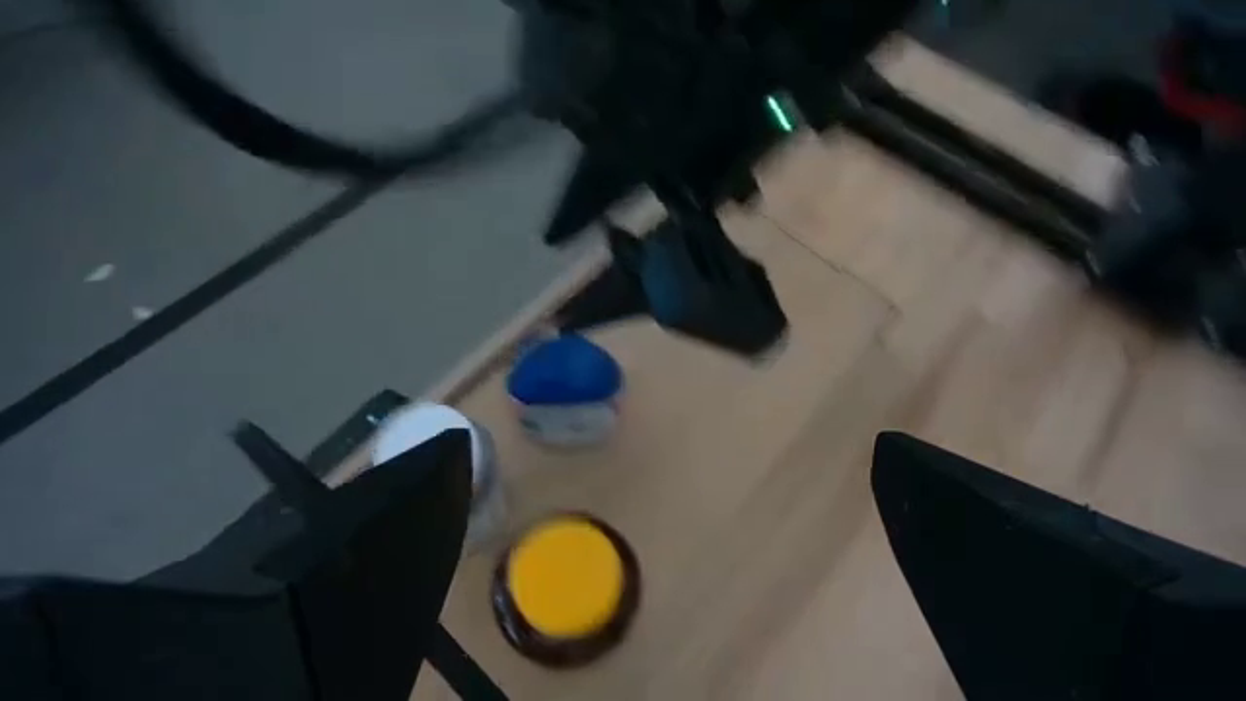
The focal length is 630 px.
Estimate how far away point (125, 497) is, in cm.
125.3
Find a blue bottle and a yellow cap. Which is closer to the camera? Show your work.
Blue bottle: at (565, 382), depth ≈ 36.3 cm
Yellow cap: at (565, 571), depth ≈ 27.0 cm
Comparison: 27.0 < 36.3
Closer to the camera: yellow cap
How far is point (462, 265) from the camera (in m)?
1.606
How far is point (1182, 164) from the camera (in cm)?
54.8
